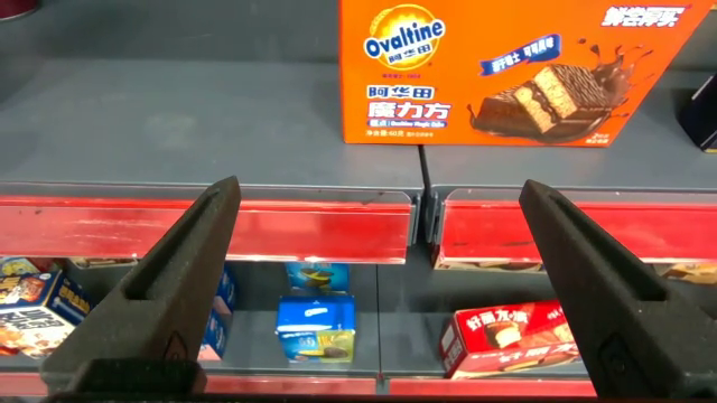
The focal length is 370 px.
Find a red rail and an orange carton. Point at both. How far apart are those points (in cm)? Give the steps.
Red rail: at (314, 228), depth: about 22.3 cm
Orange carton: at (510, 73), depth: about 19.9 cm
Offset in the image plane: about 14.0 cm
Depth offset = 22.3 - 19.9 = 2.4 cm
Total distance = sqrt(offset in the image plane^2 + depth offset^2) = sqrt(14.0^2 + 2.4^2) = 14.2 cm
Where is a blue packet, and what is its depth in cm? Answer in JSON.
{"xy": [317, 328], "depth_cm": 46.7}
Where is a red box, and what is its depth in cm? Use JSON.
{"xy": [510, 335], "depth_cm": 47.5}
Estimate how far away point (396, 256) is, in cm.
23.4
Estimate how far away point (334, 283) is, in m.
0.593
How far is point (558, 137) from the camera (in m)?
0.233
